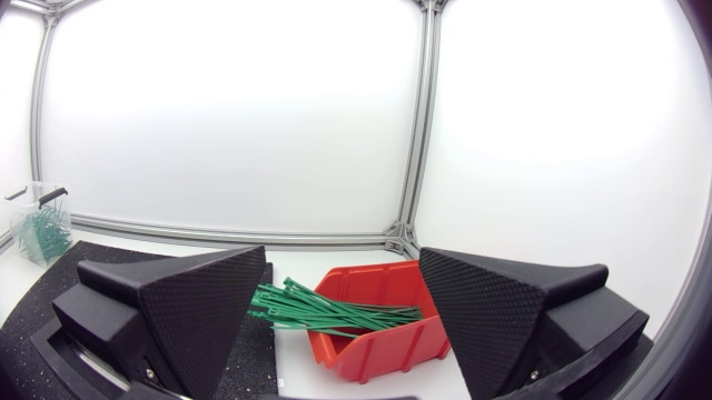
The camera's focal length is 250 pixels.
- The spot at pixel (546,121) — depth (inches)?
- Looks like 11.9 in.
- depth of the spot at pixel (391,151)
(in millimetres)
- 695 mm.
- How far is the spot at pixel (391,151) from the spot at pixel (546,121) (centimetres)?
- It's about 43.9 cm.
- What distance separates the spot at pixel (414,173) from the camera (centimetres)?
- Close to 68.4 cm.
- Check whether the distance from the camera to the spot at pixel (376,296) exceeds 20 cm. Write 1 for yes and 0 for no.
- 1
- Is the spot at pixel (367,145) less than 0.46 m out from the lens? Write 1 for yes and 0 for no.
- 0
